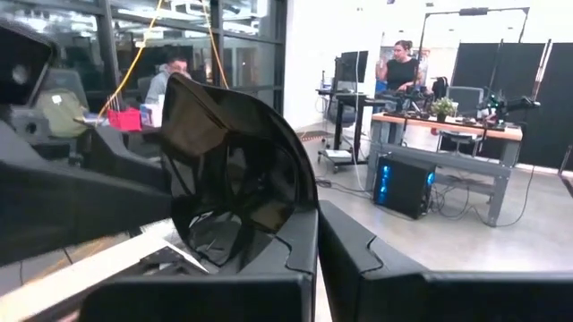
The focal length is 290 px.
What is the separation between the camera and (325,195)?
3044 mm

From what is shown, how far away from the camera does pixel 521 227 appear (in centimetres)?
251.4

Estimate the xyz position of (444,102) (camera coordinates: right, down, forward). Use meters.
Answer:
(1.375, -0.532, 2.605)

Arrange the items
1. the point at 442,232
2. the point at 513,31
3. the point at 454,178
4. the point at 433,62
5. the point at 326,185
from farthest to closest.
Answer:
1. the point at 433,62
2. the point at 513,31
3. the point at 326,185
4. the point at 454,178
5. the point at 442,232

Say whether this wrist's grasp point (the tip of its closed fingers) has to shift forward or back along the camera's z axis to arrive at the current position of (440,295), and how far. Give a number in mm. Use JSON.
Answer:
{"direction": "back", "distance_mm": 74}

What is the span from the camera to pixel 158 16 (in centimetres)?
336.8

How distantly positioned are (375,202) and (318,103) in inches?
122.69

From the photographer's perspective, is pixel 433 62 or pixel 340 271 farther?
pixel 433 62

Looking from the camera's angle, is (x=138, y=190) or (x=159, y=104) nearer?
(x=138, y=190)

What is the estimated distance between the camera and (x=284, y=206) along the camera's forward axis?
0.386ft

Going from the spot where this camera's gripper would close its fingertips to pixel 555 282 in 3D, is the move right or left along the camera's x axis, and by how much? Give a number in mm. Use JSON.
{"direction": "right", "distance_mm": 22}

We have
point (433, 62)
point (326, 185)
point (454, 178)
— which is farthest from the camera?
point (433, 62)

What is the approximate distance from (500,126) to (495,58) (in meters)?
2.048

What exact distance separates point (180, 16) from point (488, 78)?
4.141m

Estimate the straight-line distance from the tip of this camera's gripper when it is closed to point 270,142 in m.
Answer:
0.032

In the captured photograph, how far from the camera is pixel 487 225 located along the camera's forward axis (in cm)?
250.8

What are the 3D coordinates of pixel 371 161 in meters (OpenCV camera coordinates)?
(0.832, 0.001, 3.058)

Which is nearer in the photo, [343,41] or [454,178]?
[454,178]

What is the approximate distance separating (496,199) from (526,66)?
233.6 centimetres

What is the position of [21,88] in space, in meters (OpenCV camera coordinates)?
(-0.148, -0.040, 0.158)

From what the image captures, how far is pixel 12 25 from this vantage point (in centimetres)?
14.2

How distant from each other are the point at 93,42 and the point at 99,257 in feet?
10.665

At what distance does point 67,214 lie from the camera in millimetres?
116

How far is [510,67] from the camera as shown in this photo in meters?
3.801

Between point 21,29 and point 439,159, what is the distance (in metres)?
2.952

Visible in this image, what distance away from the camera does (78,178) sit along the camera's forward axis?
116 mm

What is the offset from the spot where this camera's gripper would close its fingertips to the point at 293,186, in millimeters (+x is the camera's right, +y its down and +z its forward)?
(-10, -9, 3)
